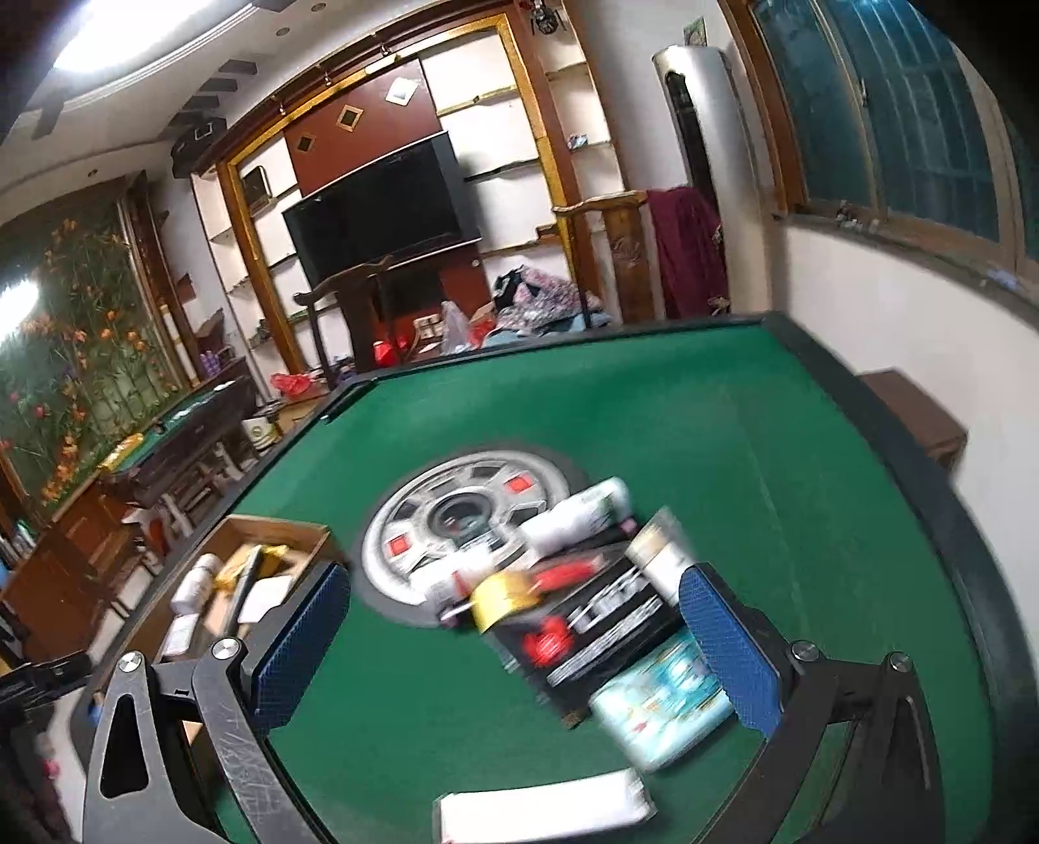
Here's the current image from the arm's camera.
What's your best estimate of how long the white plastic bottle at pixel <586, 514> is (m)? 0.082 m
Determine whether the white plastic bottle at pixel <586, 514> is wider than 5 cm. no
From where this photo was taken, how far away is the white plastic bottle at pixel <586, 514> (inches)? 10.8 in
